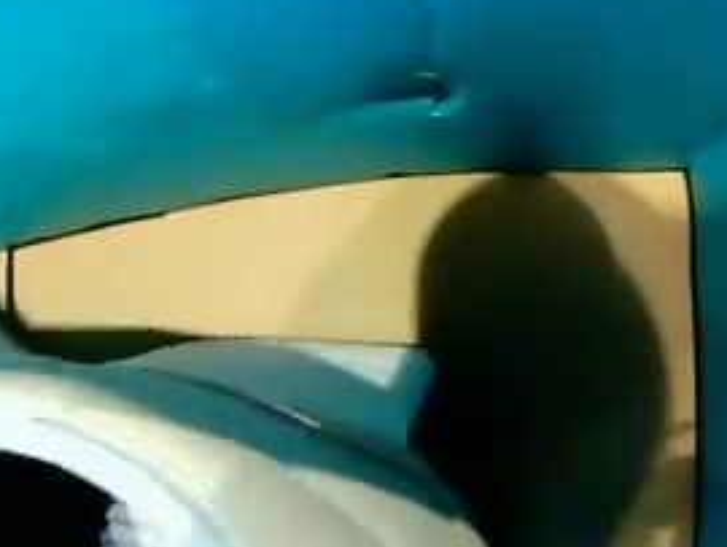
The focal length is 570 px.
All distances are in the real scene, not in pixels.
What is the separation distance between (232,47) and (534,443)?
116 mm

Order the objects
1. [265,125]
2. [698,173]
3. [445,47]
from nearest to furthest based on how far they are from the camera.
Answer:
[445,47] < [265,125] < [698,173]

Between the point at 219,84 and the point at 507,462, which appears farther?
the point at 507,462

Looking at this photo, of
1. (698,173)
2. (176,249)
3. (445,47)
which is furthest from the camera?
(176,249)

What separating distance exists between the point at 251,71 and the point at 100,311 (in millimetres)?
105

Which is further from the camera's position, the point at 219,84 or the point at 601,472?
the point at 601,472

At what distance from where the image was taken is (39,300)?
0.541 feet

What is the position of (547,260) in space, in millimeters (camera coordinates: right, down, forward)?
(47, -4, 140)

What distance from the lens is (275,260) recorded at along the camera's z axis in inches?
5.98

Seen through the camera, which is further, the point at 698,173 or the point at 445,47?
the point at 698,173

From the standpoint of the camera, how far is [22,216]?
5.51 inches

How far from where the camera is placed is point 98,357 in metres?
0.16

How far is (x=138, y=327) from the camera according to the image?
0.16 m

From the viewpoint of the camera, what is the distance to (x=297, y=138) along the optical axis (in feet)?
0.38

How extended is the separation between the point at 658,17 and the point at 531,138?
0.176 feet

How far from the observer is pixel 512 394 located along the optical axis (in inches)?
5.45

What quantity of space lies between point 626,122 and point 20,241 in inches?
7.00

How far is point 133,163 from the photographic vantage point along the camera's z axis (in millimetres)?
118

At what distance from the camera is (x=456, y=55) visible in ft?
0.27

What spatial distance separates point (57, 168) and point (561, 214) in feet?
0.40

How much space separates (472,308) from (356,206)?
0.133 feet

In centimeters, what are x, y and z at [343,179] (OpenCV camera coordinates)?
(-0.6, -2.5, 14.7)

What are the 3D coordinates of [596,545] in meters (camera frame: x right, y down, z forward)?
(0.061, 0.073, 0.130)
